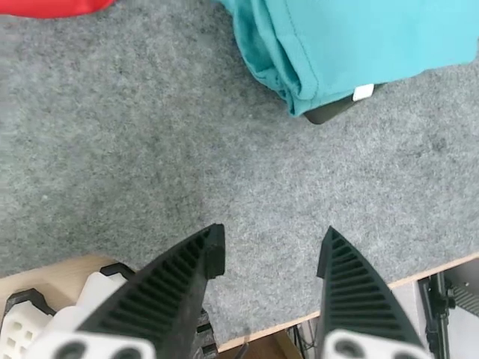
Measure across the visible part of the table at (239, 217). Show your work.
Physical size ≈ 20.7 cm
Opposite edges: (239, 56), (239, 342)
Apparent size = 342 − 56 = 286 px
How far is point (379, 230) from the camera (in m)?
0.270
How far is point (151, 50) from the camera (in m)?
0.207
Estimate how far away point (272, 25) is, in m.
0.183
